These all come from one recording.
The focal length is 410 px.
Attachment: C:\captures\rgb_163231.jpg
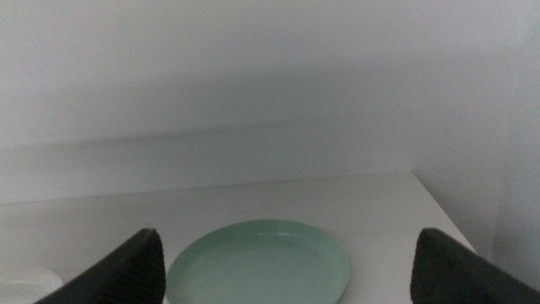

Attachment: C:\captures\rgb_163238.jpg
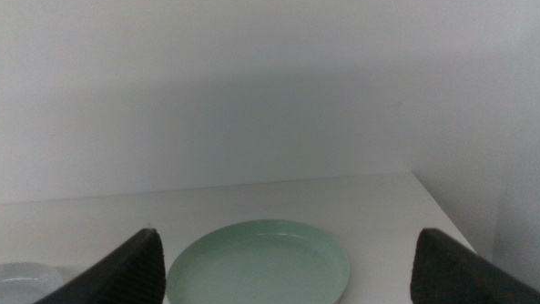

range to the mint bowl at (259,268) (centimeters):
46
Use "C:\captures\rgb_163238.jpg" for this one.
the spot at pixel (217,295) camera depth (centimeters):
42
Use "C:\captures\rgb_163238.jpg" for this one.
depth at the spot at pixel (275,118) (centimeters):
64
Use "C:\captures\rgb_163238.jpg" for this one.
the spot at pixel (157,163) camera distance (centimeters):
67
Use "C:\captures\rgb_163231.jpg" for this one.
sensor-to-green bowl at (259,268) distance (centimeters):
45
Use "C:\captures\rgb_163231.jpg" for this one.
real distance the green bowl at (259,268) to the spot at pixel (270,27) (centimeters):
34
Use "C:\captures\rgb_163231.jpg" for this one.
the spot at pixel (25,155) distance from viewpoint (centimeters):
66
